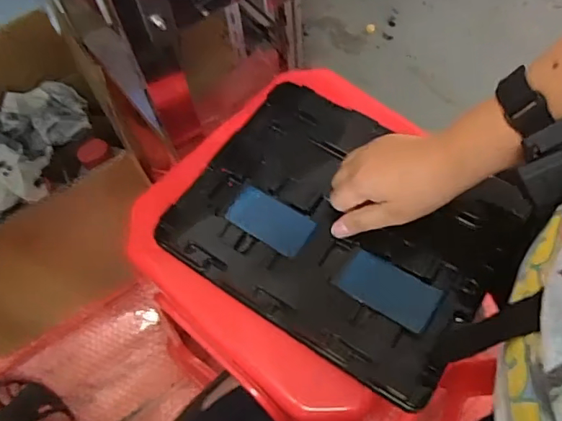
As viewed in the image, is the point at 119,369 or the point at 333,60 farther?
the point at 333,60

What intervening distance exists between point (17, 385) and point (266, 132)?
70.5 cm

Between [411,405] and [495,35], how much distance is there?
1.115 meters

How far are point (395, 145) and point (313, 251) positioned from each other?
0.117 metres

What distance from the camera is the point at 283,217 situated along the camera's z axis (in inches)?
18.53

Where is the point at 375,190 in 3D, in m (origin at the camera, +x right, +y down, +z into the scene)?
(0.077, -0.017, 0.416)

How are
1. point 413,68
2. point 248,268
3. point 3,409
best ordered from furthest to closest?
point 413,68 > point 3,409 > point 248,268

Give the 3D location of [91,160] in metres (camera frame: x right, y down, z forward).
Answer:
(-0.294, -0.077, 0.786)

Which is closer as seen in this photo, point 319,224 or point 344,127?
point 319,224

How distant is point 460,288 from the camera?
422 millimetres

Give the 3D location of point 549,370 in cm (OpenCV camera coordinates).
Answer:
(13.3, 8.0, 25.1)

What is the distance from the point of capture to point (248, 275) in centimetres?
44.7

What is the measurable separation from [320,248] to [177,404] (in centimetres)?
55.3

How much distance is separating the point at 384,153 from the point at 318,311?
14.3 cm

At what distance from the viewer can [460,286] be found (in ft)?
1.385

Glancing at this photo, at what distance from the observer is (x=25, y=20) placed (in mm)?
770

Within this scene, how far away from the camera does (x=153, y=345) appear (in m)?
0.928

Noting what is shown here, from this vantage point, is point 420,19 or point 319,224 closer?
point 319,224

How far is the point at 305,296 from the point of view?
0.434m

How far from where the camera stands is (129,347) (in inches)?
36.43

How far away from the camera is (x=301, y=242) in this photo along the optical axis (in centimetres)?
45.6

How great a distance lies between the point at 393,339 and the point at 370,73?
2.987 ft

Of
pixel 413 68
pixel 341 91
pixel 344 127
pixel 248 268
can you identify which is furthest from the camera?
pixel 413 68
